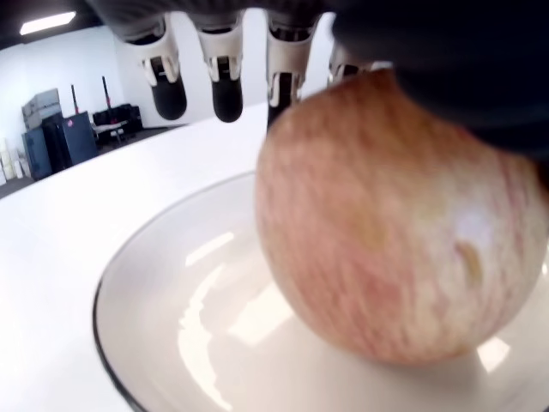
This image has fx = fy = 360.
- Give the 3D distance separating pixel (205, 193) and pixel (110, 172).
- ~36.0 cm
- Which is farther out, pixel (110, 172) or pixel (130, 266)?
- Pixel (110, 172)
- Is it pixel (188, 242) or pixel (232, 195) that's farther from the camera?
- Pixel (232, 195)
